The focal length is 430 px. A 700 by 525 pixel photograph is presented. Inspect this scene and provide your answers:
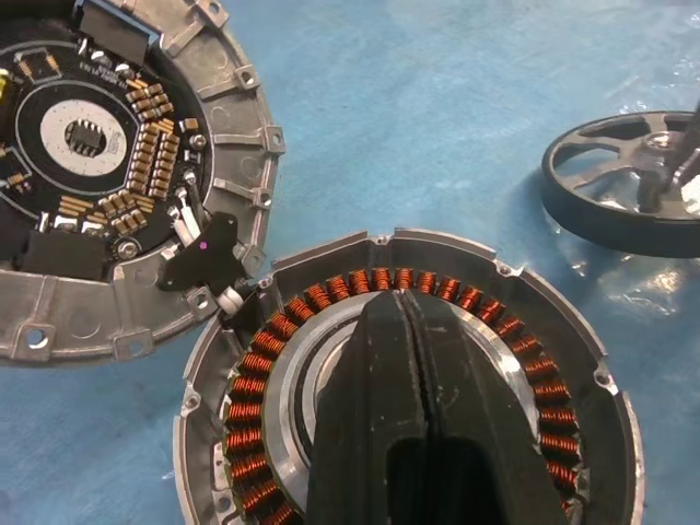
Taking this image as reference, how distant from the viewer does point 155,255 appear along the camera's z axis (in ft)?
0.309

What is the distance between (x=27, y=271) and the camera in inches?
3.09

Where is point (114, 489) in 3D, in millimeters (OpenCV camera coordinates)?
(-61, 58, 109)

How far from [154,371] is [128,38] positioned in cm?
9.0

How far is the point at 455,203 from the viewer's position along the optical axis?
181 millimetres

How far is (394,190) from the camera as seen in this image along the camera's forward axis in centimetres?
18.5

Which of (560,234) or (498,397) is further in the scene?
(560,234)

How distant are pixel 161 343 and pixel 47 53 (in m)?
0.063

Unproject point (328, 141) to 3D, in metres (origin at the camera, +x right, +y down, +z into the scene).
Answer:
(-0.010, -0.059, 0.206)

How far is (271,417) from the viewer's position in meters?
0.092

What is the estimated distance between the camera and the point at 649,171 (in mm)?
151

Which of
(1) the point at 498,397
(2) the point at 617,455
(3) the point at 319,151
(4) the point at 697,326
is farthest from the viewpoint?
(3) the point at 319,151

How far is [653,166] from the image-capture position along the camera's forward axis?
0.152m

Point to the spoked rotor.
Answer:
(629, 185)

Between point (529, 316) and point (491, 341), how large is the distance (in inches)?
0.55

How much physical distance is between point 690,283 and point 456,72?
166 millimetres

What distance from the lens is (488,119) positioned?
0.222 metres

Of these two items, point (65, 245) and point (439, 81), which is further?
point (439, 81)
